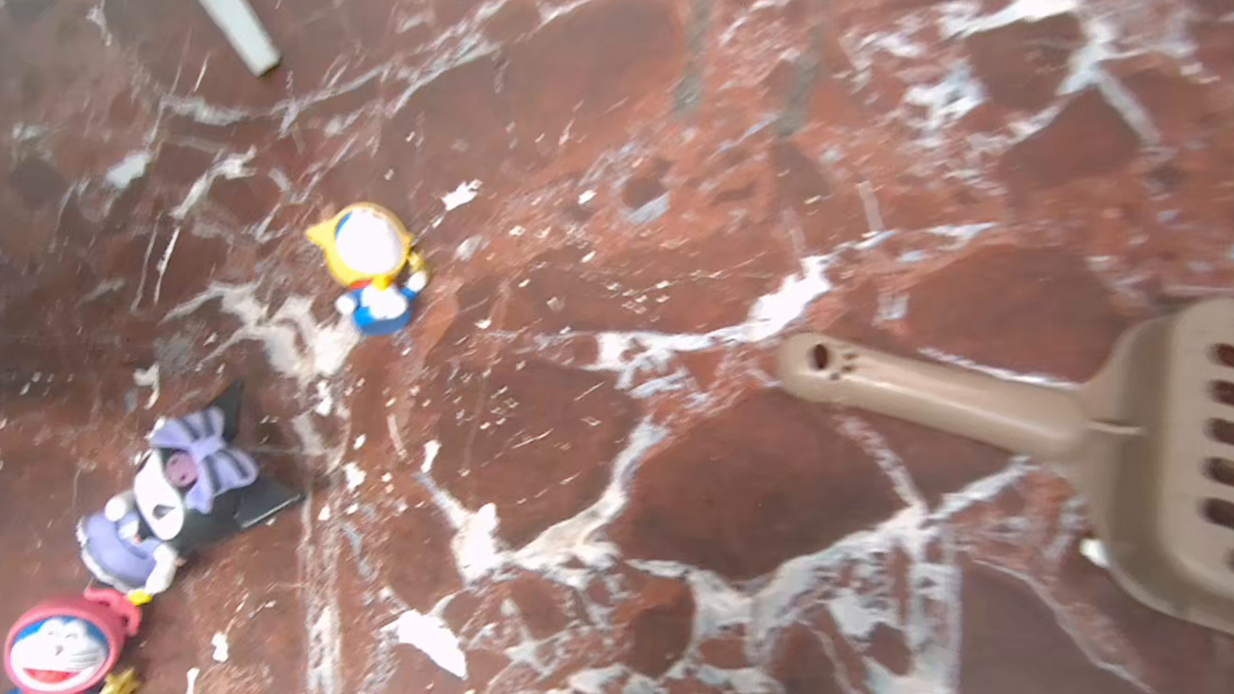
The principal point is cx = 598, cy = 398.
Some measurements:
Tell me the coordinates of the purple-and-black figurine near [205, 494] in the camera's frame of reference, where the axes are x forward, y right, z down, in cm.
(19.5, -11.7, 2.3)

From the gripper camera's point of view, where exactly is the yellow toy? Please answer with x, y, z in cm using the axes x forward, y right, z down.
(22.4, -7.3, -4.9)

